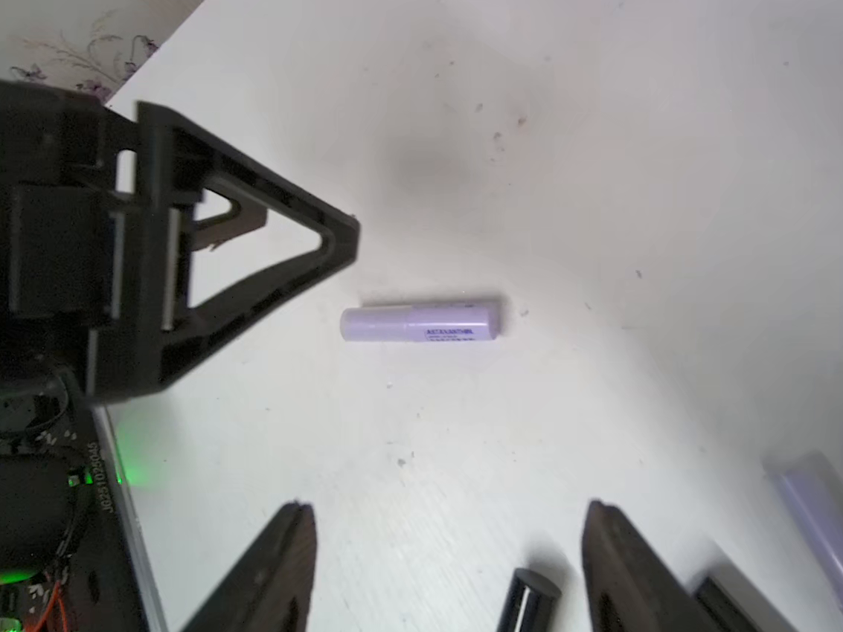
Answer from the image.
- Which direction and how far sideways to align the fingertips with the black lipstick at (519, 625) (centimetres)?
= 2.9 to the right
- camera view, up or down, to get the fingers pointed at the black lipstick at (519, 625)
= down
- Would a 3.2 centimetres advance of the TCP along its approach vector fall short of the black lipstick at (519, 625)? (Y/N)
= Y
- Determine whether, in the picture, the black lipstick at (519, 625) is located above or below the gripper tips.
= below
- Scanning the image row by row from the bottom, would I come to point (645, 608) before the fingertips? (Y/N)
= Y
